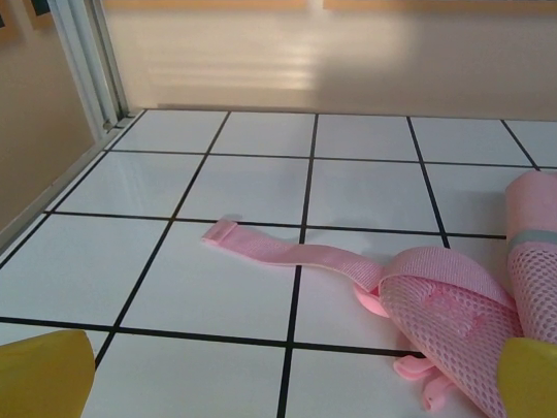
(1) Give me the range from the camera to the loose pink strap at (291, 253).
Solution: 27.6 centimeters.
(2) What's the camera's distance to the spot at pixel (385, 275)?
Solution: 22.8 centimeters.
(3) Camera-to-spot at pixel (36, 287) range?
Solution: 25.9 centimeters.
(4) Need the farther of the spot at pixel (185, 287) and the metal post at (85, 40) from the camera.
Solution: The metal post at (85, 40).
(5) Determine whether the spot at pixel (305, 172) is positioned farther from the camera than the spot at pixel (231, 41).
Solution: No.
